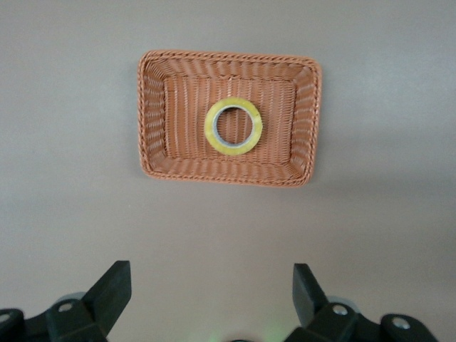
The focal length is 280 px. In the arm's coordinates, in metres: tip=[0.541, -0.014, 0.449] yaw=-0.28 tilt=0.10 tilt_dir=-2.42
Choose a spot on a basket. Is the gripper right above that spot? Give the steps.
Basket: at (228, 176)
Going straight down, the gripper lands at: (235, 169)
Error right in the picture ≈ -0.015 m
Error up in the picture ≈ -0.010 m
Picture right, in the arm's axes = (cos(yaw), sin(yaw)) = (cos(-0.28), sin(-0.28)) = (0.961, -0.276)
Picture up, in the arm's axes = (-sin(yaw), cos(yaw)) = (0.276, 0.961)
Move = error right × picture right + error up × picture up = -0.015 × (0.961, -0.276) + (-0.010) × (0.276, 0.961) = (-0.017, -0.005) m
New position = tip + move = (0.541, -0.014) + (-0.017, -0.005) = (0.524, -0.019) m
Length of the move = √((-0.017)² + (-0.005)²) = 0.018 m
Lined up (within 0.02 m)? 0.018 < 0.02, so yes
